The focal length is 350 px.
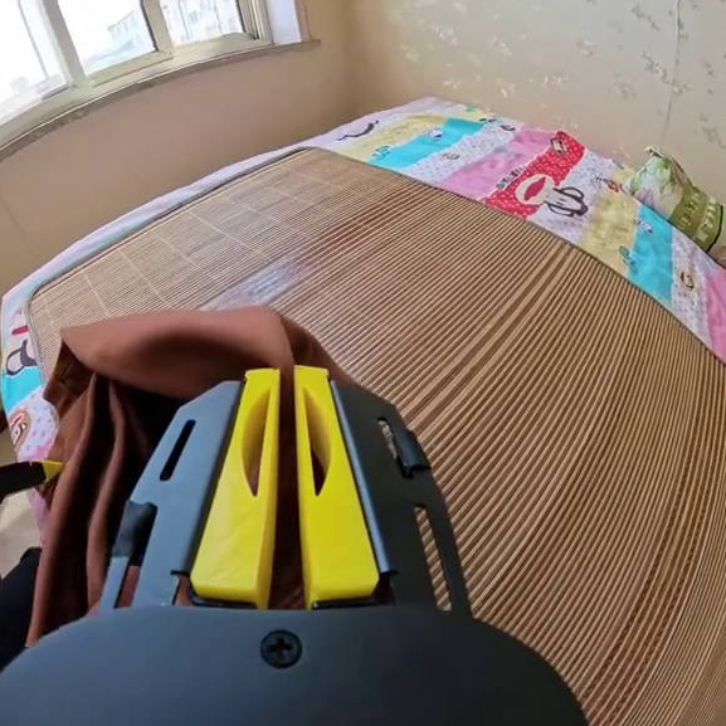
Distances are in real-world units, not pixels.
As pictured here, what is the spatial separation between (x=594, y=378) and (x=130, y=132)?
158.2 centimetres

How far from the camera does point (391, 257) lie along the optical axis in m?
0.636

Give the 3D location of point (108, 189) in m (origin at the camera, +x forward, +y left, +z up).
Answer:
(1.030, 0.947, 0.708)

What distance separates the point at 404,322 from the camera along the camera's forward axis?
531mm

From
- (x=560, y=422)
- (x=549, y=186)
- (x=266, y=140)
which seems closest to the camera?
(x=560, y=422)

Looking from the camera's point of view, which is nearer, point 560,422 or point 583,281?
point 560,422

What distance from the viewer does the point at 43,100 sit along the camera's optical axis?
0.761 m

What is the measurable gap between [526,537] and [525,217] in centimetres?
68.3

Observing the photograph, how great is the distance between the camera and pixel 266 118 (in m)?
1.367

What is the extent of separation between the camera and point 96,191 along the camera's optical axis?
99.6 cm

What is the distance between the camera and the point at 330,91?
151.0cm

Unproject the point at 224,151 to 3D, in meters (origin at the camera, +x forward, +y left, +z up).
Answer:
(1.318, 0.566, 0.954)

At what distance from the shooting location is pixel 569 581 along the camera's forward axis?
309 mm

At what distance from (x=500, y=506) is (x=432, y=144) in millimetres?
1096

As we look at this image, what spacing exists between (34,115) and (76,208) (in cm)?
45.9

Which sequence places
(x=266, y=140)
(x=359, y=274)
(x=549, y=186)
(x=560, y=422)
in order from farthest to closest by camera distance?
(x=266, y=140) > (x=549, y=186) > (x=359, y=274) > (x=560, y=422)

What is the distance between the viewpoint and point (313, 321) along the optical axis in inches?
20.91

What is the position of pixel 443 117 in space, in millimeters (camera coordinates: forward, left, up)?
(1221, -366, 963)

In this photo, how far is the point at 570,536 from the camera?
0.342 metres

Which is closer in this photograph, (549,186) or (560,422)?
(560,422)

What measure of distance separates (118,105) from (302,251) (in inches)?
42.75

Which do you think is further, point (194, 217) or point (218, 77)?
point (218, 77)

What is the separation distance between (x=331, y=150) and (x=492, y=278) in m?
0.712
